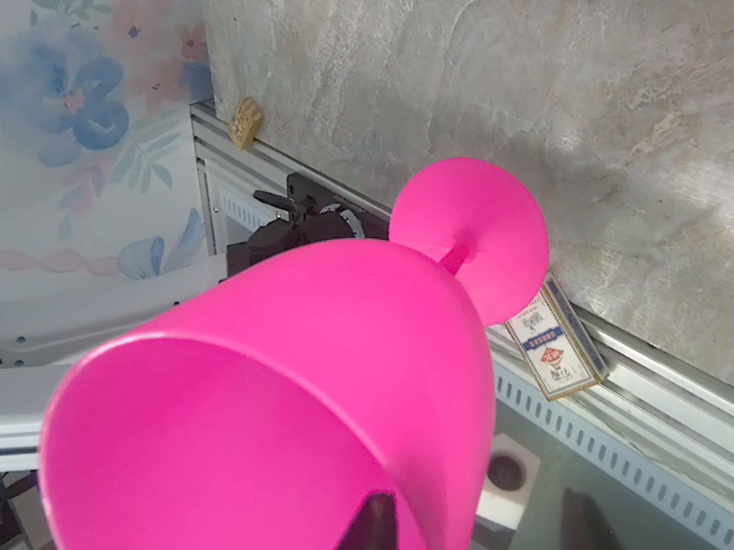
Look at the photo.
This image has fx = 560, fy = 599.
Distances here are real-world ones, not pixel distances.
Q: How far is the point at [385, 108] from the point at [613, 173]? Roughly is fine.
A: 9 in
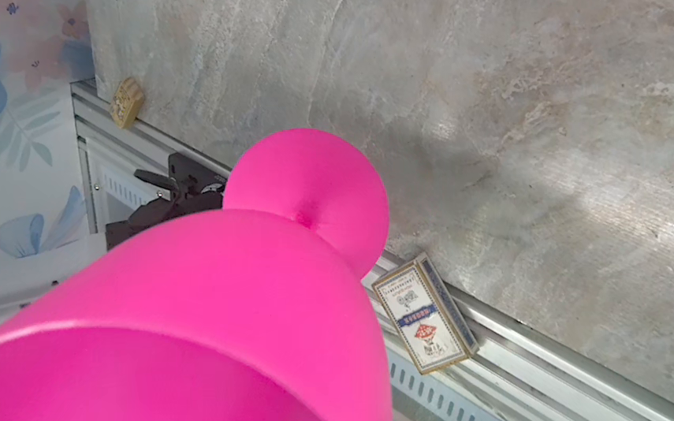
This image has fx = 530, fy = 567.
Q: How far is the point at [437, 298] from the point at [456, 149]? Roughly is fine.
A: 5 in
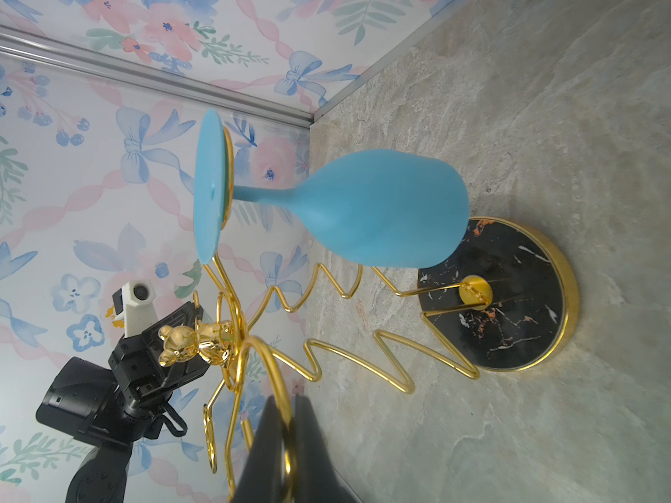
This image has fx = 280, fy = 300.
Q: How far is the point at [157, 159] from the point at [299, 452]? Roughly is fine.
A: 25 in
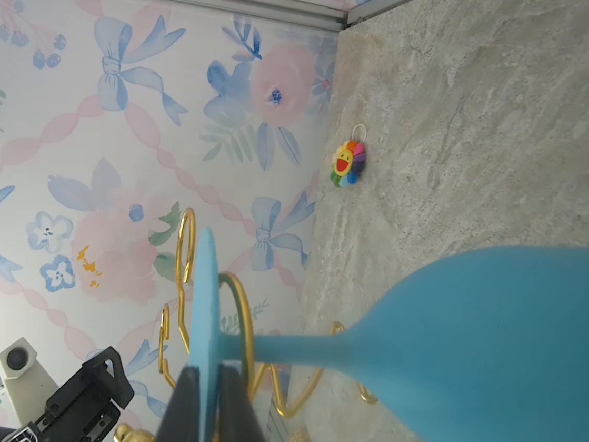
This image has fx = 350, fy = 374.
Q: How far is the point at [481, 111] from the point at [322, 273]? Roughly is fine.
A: 14 in
